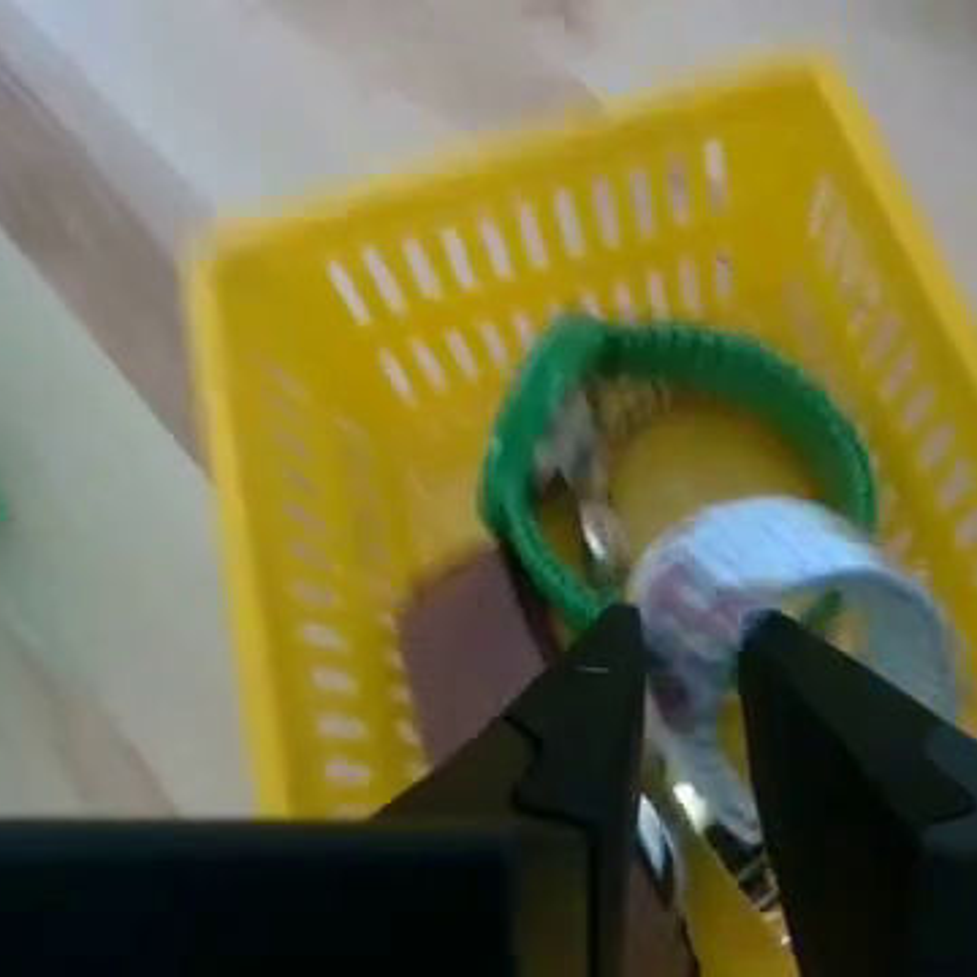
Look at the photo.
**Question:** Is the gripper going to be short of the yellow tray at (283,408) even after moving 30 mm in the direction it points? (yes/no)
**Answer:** yes

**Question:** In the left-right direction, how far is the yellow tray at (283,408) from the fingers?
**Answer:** 0.066 m to the left

